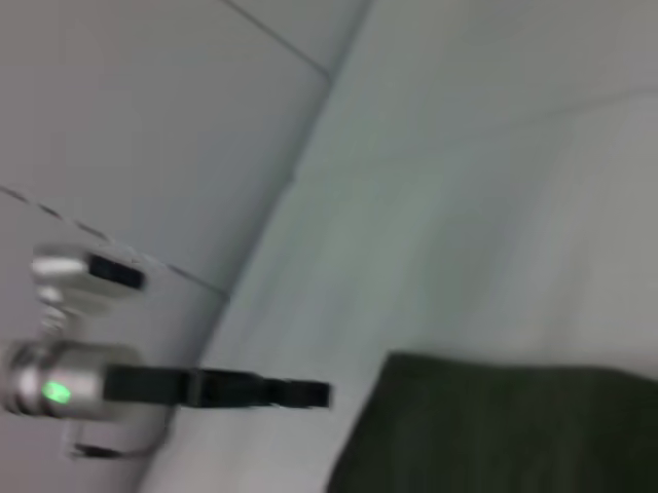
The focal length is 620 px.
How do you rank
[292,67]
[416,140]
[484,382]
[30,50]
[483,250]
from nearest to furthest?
[484,382]
[483,250]
[416,140]
[30,50]
[292,67]

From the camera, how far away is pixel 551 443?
1.229 ft

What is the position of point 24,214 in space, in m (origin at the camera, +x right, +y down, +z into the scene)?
(-0.427, -0.048, 0.863)

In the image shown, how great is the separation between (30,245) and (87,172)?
0.129 metres

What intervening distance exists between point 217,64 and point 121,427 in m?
0.566

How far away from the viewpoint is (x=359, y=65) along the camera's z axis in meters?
1.039

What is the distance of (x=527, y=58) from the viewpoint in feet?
2.067

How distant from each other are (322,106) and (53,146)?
0.423 metres

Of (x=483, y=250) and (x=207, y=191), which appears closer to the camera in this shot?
(x=483, y=250)

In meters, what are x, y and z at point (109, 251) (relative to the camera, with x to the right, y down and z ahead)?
(-0.331, 0.004, 0.918)

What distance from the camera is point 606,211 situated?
444 millimetres

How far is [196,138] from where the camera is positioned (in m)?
0.964

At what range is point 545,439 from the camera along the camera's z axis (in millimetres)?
379

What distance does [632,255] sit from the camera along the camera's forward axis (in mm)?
407

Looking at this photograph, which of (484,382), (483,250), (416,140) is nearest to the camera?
(484,382)

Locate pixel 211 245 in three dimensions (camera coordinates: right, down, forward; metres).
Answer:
(-0.195, -0.004, 0.982)

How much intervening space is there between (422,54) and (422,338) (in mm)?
461

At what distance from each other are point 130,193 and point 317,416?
49.1 cm

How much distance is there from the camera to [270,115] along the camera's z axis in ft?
3.327

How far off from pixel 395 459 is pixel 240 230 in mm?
598

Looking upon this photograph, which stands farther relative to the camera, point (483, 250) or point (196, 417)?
point (196, 417)

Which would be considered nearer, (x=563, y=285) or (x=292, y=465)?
(x=563, y=285)

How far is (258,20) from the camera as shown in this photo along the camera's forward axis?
0.995 m
